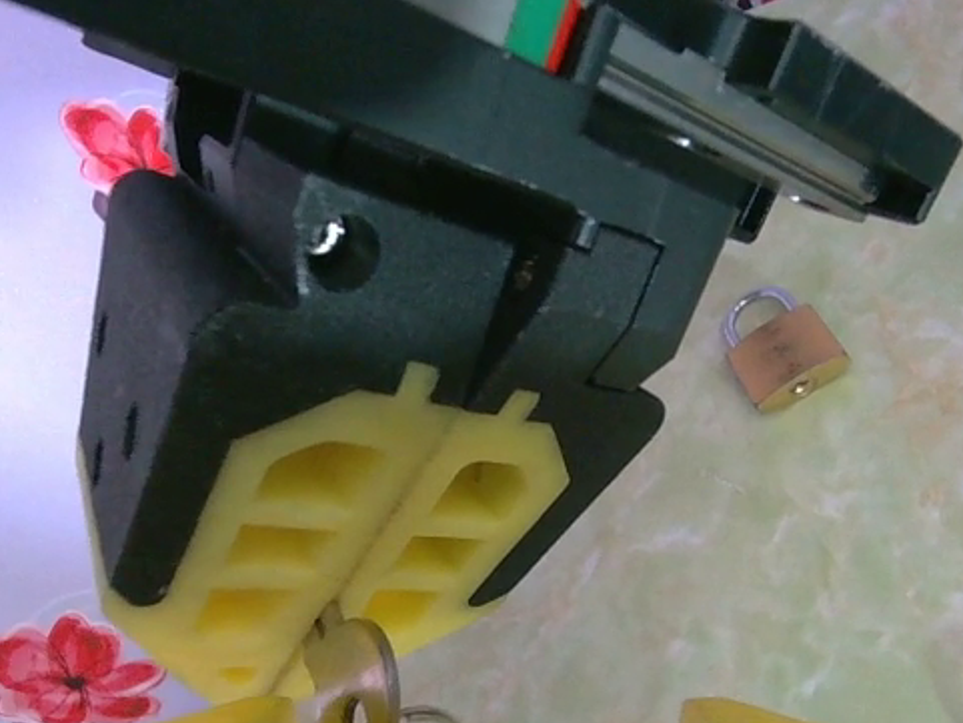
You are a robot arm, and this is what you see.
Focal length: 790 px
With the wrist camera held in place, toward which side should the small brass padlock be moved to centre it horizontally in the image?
left
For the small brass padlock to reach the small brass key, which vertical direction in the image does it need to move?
down
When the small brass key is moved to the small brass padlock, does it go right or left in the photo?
right
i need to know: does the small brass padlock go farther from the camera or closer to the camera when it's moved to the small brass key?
closer
